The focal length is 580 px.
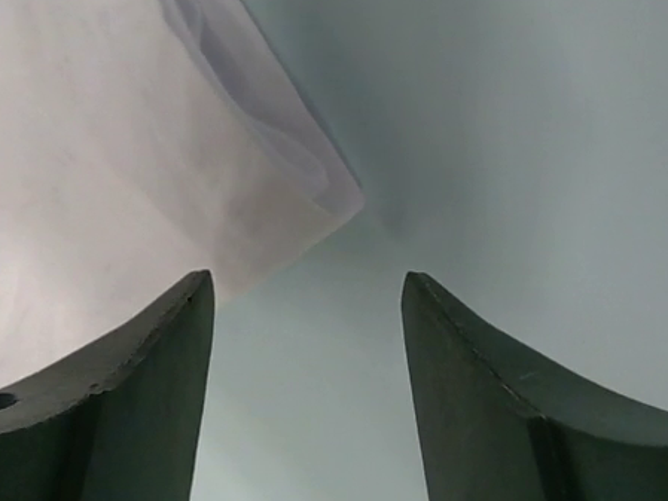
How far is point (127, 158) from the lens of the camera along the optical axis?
18.6cm

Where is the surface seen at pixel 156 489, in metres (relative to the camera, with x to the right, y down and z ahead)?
(-0.032, 0.043, 0.098)

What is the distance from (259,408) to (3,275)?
0.113m

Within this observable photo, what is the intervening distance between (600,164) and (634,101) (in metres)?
0.017

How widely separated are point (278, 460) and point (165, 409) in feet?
0.414

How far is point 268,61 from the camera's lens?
17.2 centimetres

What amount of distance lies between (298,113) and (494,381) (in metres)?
0.114

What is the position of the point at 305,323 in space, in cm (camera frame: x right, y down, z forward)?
(-1.0, 2.5, 19.7)

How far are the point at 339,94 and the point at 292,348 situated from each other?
0.087 m

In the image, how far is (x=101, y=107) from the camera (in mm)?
184

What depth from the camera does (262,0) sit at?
17.0cm

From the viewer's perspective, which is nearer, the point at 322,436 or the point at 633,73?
the point at 633,73

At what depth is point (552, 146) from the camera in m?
0.163

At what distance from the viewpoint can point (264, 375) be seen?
0.680 feet

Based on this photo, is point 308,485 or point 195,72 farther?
point 308,485

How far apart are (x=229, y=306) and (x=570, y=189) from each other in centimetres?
11.6

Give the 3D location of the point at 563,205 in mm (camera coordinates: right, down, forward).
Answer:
(65, -13, 167)

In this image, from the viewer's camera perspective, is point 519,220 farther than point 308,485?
No

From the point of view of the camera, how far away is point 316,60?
0.564 ft

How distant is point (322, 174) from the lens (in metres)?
0.179

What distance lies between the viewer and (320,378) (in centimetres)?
20.2
